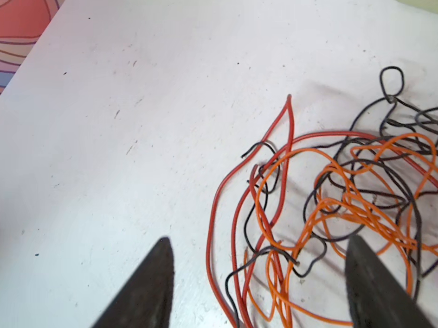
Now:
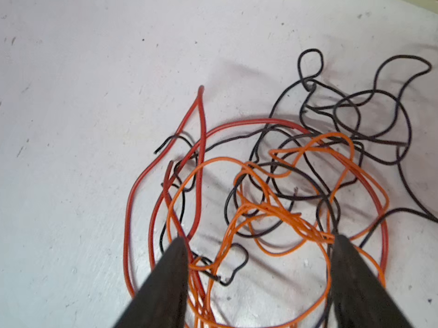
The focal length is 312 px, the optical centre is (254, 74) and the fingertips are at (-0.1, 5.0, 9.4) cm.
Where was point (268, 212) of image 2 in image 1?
[347, 210]
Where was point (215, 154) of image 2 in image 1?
[297, 161]
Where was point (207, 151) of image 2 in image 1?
[290, 157]
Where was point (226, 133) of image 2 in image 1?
[308, 142]
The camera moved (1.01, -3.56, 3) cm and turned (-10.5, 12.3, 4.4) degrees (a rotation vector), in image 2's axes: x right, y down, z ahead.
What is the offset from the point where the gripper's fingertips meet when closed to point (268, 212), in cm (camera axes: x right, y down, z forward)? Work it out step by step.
In image 1: (347, 210)
Lens distortion: small
With the camera's turn undone = (347, 210) rotated by (10.5, -12.3, -4.4) degrees = (281, 138)
Shift in y = 138 - 212 = -74 px
Pixels from centre = 138 - 74 = 64 px
Depth = (focal length * move down - pixels from centre * move ahead) / shift = (312 * (-3.56) - 64 * 3) / (-74) = (-1110.72 - 192) / (-74) = -1302.72 / (-74) = 17.6 cm
Right of the camera ≈ 0.8 cm
Down from the camera ≈ 7.3 cm
From the fingertips = (right, down, depth) - fingertips = (0.8, 7.3, 17.6) - (-0.1, 5.0, 9.4) = (0.9, 2.3, 8.2) cm
Is that point where the fingertips would close? no
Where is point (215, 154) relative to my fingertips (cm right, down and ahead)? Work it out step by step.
In image 1: (297, 161)
Lens distortion: small
With the camera's turn undone = (297, 161) rotated by (10.5, -12.3, -4.4) degrees = (233, 100)
Shift in y = 100 - 154 = -54 px
Pixels from centre = 100 - 74 = 26 px
Depth = (focal length * move down - pixels from centre * move ahead) / shift = (312 * (-3.56) - 26 * 3) / (-54) = (-1110.72 - 78) / (-54) = -1188.72 / (-54) = 22.0 cm
Right of the camera ≈ -2.7 cm
Down from the camera ≈ 5.3 cm
From the fingertips = (right, down, depth) - fingertips = (-2.7, 5.3, 22.0) - (-0.1, 5.0, 9.4) = (-2.6, 0.3, 12.6) cm
Is that point where the fingertips would close? no
